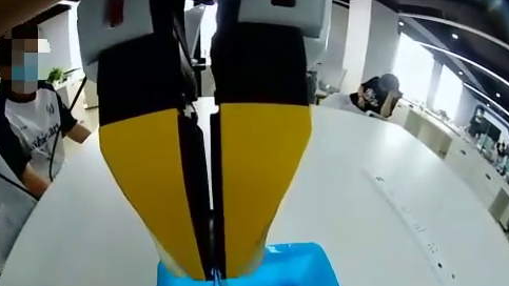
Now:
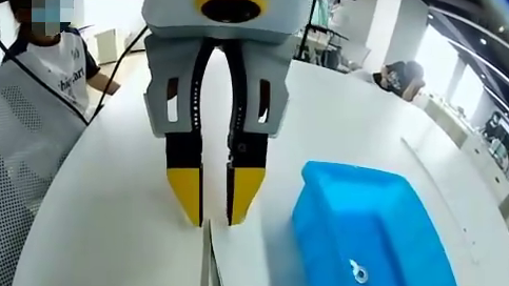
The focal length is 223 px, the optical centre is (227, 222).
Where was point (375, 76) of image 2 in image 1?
[352, 96]
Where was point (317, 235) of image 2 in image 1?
out of view
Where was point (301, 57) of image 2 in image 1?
hidden
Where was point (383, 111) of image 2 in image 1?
[344, 140]
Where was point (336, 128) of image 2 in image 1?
hidden
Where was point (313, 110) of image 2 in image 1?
hidden
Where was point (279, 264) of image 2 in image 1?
out of view
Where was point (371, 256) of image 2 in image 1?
out of view
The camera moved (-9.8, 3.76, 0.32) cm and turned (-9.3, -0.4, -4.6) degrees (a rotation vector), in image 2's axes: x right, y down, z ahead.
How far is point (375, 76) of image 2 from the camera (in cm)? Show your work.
Match in image 1: (352, 96)
Lens distortion: too large to triangulate
Estimated depth ≈ 149.6 cm
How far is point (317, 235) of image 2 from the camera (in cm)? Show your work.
Match in image 1: out of view, so can't triangulate
Estimated depth ≈ 14.0 cm
